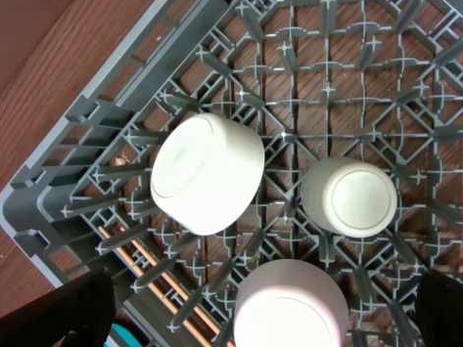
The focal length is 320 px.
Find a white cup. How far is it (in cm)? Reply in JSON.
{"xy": [209, 162], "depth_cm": 26.2}
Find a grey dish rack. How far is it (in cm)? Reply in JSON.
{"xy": [74, 195], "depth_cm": 40.4}
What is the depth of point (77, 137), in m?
0.338
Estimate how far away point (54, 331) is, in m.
0.069
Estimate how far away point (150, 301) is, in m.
0.380
